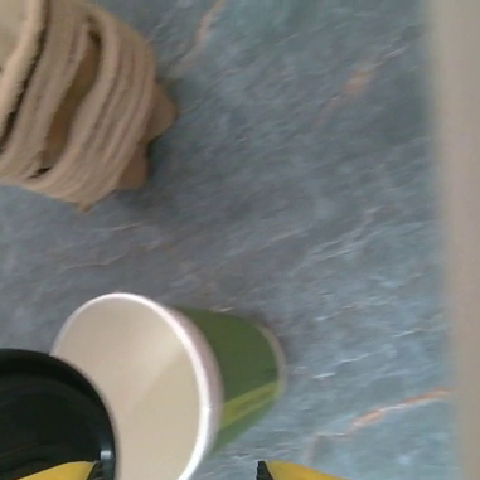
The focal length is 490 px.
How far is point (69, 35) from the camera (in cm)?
23.0
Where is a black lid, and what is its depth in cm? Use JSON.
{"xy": [0, 416], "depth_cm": 15.9}
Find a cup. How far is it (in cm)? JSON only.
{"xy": [207, 378], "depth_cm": 18.7}
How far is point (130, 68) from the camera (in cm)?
25.8
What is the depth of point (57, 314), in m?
0.39
